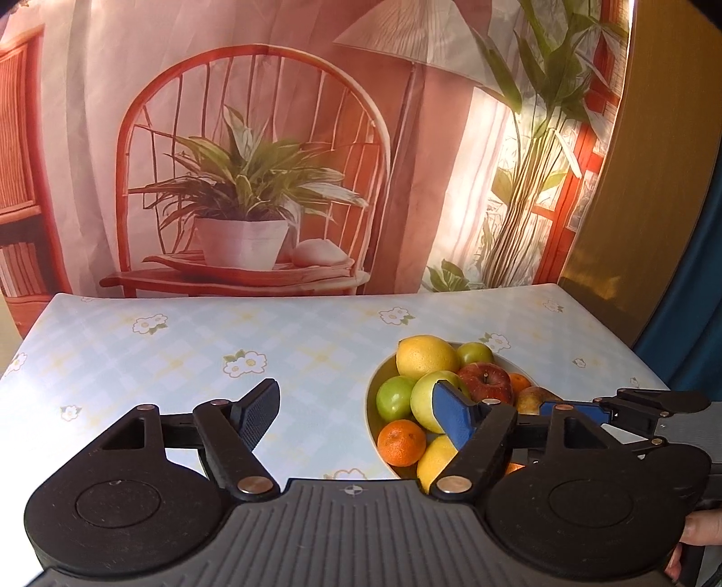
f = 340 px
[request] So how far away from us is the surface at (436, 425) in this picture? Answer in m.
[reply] 0.220
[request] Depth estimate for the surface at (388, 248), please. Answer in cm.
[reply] 56.1
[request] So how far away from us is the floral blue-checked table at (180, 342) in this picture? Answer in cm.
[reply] 33.0
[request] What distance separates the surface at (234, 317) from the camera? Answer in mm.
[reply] 382
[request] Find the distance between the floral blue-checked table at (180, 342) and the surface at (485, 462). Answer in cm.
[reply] 34.2
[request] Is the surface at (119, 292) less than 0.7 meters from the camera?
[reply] Yes.
